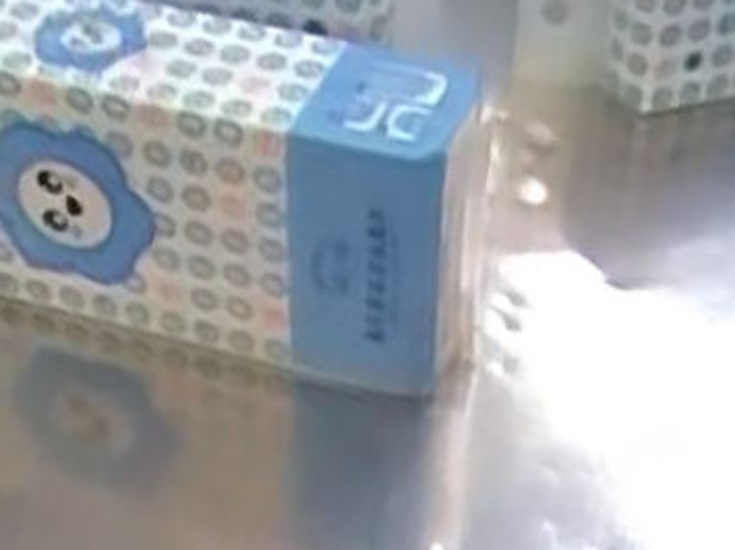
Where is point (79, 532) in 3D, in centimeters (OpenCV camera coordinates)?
(-18.6, 16.6, 105.0)

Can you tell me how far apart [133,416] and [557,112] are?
0.34 m

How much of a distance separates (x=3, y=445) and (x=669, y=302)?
42.8 centimetres

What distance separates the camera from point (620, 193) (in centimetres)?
104.5

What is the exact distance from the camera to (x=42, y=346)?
94.4 cm

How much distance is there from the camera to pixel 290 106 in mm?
800

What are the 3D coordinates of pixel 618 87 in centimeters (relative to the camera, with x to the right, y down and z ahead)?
(16.3, -12.2, 107.4)

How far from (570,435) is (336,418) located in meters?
0.37

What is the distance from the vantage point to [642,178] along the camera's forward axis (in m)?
1.04

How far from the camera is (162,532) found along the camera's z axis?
1015 millimetres

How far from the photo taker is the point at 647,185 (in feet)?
3.42

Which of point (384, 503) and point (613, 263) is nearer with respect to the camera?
point (384, 503)

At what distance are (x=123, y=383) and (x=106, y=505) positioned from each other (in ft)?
0.41

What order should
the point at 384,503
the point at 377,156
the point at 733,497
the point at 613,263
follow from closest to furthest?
the point at 377,156
the point at 384,503
the point at 613,263
the point at 733,497

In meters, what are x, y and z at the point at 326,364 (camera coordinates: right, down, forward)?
(-0.022, 0.048, 0.874)

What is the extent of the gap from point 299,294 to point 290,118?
0.10m

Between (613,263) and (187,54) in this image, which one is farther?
(613,263)

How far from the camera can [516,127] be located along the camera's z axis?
1079 mm

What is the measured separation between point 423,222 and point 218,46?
14.5 cm

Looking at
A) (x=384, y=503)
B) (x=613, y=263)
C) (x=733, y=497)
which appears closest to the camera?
(x=384, y=503)

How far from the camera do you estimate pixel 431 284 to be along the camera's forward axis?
82.7 cm

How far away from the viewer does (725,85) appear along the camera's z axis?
3.464 feet
